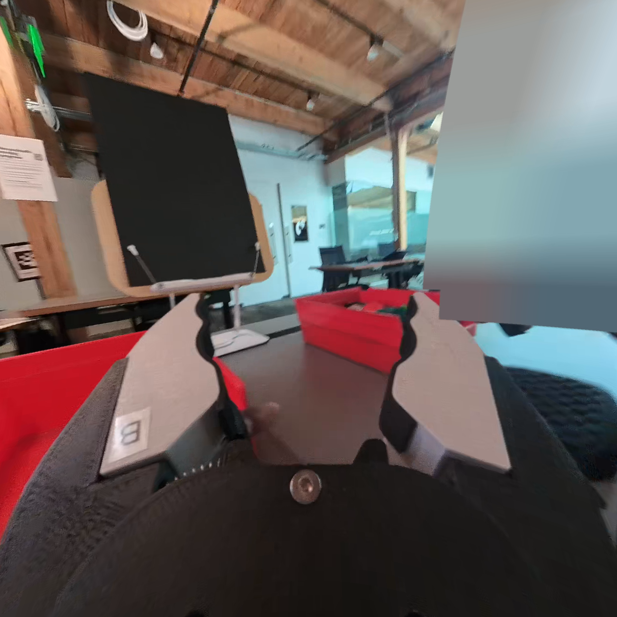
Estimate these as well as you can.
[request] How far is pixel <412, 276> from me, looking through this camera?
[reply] Roughly 378.1 centimetres.
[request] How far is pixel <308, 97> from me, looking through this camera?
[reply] Roughly 425.6 centimetres.
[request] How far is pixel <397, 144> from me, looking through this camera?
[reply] Roughly 451.4 centimetres.
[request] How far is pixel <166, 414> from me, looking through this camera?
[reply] Roughly 6.7 centimetres.
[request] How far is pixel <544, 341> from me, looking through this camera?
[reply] Roughly 48.4 centimetres.
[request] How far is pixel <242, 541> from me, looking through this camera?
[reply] Roughly 4.3 centimetres.
